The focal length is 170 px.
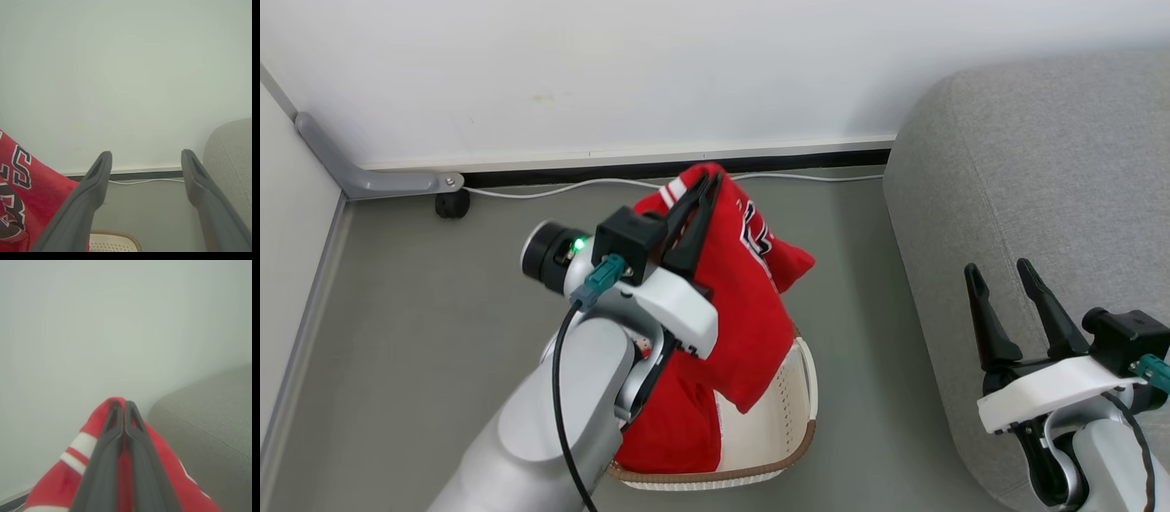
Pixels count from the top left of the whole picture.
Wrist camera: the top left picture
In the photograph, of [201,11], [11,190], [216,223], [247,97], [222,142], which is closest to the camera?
[216,223]

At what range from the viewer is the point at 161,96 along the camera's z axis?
66.6 centimetres

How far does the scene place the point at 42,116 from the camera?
829 millimetres

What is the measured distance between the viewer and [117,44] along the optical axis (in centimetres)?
61.7

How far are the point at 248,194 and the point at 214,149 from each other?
19.0 centimetres

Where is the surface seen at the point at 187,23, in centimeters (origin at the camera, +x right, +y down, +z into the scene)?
(19.2, -31.9, 54.0)

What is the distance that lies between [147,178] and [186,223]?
30.4 centimetres

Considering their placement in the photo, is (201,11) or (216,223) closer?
(216,223)

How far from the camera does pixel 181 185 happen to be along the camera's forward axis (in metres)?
0.773

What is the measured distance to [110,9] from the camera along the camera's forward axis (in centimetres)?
57.4

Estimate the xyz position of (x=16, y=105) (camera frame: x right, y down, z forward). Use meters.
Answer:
(-0.488, -0.092, 0.828)

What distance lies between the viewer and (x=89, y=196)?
7.8cm

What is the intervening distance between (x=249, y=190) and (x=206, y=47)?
46.8cm

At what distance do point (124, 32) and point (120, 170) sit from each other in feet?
1.980

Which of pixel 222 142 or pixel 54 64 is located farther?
pixel 54 64

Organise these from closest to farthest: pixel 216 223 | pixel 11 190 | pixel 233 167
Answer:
pixel 216 223 < pixel 11 190 < pixel 233 167

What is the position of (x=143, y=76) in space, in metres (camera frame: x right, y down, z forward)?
(0.065, -0.181, 0.647)

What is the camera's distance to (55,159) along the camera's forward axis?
94.5 centimetres

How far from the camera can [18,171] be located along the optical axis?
0.225 m

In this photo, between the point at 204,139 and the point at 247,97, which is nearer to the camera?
the point at 247,97

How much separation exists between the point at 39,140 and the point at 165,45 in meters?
0.732

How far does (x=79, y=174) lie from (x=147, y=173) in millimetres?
364

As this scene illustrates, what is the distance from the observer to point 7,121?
0.886m
